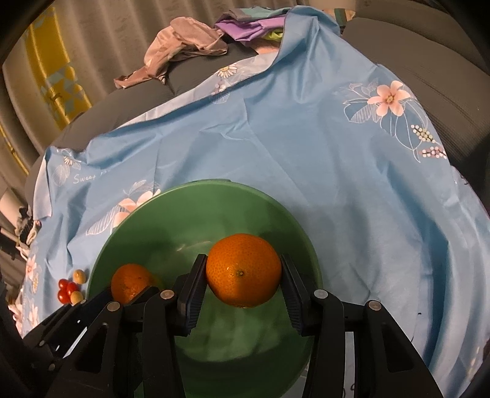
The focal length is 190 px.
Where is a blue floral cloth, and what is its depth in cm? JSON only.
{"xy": [312, 125], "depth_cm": 34.8}
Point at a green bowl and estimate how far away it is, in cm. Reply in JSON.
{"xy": [239, 353], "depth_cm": 13.8}
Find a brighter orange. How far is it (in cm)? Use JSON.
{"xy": [244, 264], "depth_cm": 9.4}
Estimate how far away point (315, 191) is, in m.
0.238
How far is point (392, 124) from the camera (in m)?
0.265
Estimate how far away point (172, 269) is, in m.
0.203
